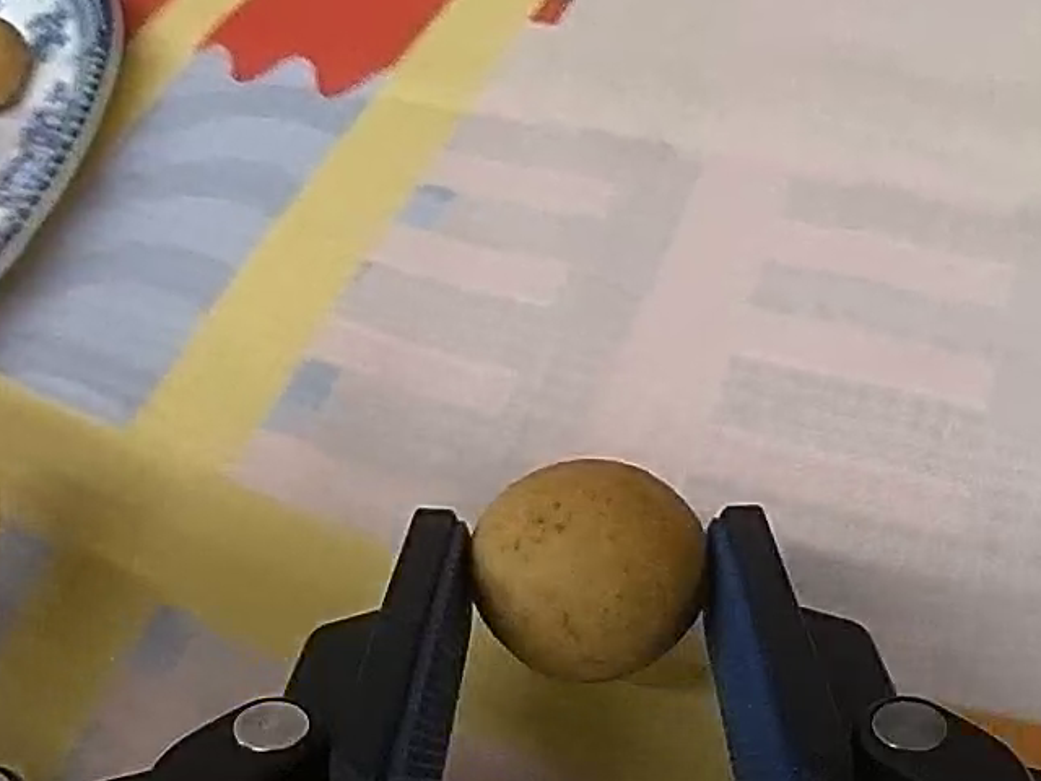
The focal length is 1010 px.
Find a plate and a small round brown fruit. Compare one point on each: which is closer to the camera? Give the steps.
Plate: at (15, 157), depth ≈ 21.8 cm
Small round brown fruit: at (584, 560), depth ≈ 10.7 cm
Depths: 10.7 < 21.8
Closer to the camera: small round brown fruit
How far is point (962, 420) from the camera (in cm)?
16.0
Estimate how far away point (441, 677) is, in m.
0.10
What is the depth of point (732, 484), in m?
0.16
